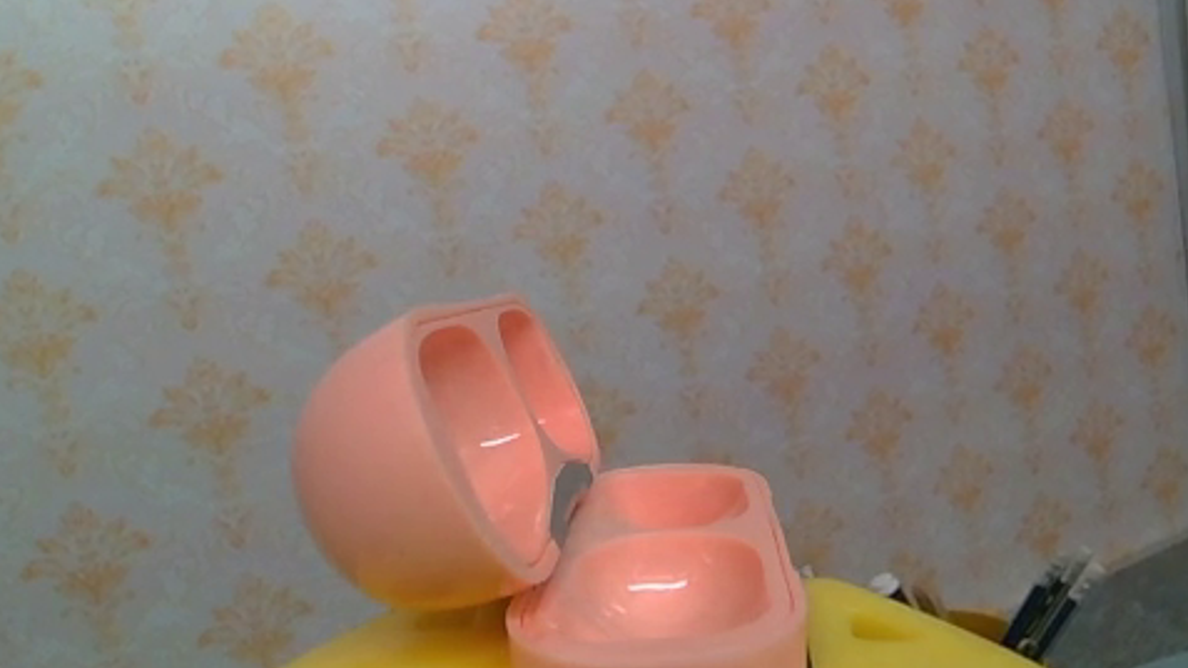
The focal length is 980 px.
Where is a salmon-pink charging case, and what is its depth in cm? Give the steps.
Position in the image: (434, 442)
Endpoints: (386, 327), (502, 598)
Size in the image = √((502 - 386)² + (598 - 327)²) = 295 px
Actual size ≈ 2.0 cm
Depth = focal length × actual size / size in the image = 980 × 2.0 / 295 = 6.6 cm
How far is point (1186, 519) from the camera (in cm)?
84.7
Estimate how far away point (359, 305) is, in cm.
56.1
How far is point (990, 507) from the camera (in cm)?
76.0
